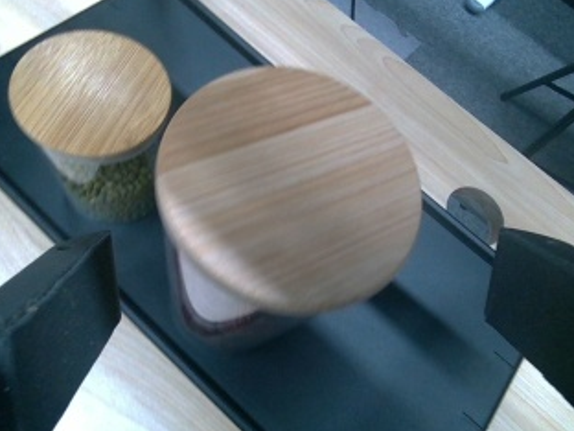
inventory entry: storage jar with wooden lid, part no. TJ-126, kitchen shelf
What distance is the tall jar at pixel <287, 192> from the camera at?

0.13 m

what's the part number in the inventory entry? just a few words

TJ-126

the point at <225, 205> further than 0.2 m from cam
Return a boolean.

false

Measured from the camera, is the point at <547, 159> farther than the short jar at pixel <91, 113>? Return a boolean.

true

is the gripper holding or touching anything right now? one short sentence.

no, the gripper is open and doesn't seem to be holding anything.

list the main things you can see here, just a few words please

two jars with wooden lids, dark tray, wooden table, gripper fingers

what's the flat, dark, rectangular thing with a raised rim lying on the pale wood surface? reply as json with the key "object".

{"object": "tray"}

